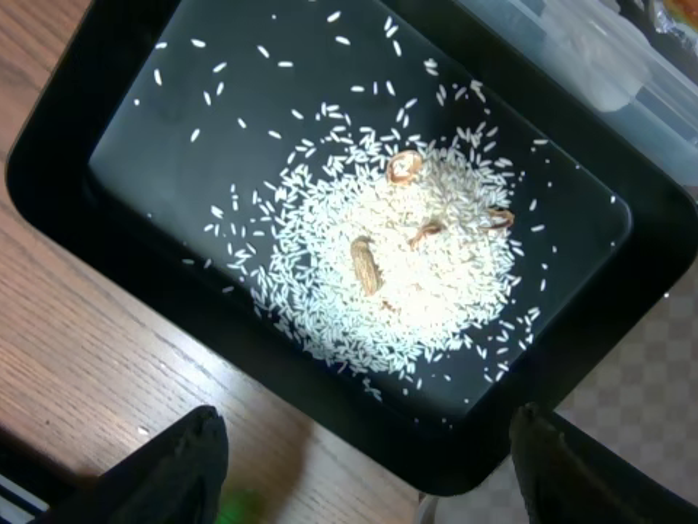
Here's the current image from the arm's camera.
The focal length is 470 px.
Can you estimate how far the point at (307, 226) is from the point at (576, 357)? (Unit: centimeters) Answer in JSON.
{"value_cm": 14.9}
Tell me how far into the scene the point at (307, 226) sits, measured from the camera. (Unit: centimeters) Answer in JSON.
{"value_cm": 24.7}
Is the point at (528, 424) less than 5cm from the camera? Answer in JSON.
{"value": false}
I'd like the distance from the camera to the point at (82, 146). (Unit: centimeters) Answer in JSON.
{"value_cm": 24.1}
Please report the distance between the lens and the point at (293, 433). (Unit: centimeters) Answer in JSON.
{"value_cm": 28.2}
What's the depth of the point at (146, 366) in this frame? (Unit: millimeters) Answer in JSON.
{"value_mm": 278}
